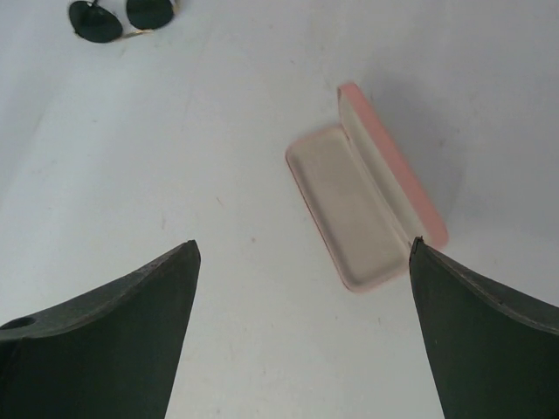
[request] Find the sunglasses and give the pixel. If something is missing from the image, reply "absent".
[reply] column 100, row 24
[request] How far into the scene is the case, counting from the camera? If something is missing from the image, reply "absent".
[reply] 0.369 metres
